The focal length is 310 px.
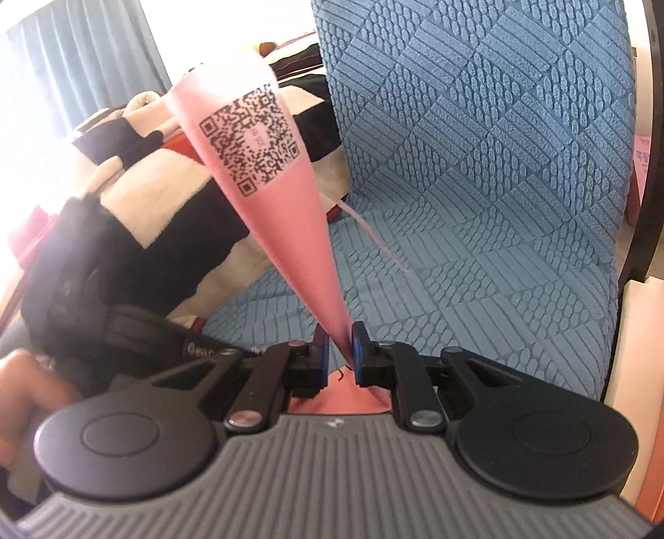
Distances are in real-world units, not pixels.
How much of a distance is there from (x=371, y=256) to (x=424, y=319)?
0.104 metres

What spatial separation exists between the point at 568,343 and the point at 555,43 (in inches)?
9.78

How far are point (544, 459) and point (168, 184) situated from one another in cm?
38.8

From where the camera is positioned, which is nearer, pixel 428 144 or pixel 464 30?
pixel 464 30

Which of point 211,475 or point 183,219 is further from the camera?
point 183,219

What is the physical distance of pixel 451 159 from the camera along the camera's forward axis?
0.997 ft

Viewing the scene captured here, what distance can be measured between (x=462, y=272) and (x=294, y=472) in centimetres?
26.4

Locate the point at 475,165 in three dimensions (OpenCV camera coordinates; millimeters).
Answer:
(144, -98, 283)

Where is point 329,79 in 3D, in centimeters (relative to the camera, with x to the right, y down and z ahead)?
(-0.9, -24.2, 36.1)

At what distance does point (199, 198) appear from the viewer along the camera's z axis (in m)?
0.332

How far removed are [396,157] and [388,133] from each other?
0.031 metres

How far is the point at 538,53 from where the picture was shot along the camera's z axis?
175 millimetres

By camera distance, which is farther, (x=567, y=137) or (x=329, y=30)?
(x=329, y=30)

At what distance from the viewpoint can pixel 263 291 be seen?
319 millimetres

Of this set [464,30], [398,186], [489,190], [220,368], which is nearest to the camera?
[220,368]

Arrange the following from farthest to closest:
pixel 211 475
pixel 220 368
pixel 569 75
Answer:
pixel 569 75, pixel 220 368, pixel 211 475

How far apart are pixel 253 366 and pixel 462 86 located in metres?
0.299

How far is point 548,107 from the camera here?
196 mm

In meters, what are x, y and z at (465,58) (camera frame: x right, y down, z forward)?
(0.124, -0.195, 0.229)

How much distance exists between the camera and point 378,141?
36.3cm

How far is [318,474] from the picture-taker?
0.140 feet

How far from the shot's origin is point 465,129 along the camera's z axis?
0.892 ft

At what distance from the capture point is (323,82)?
458mm
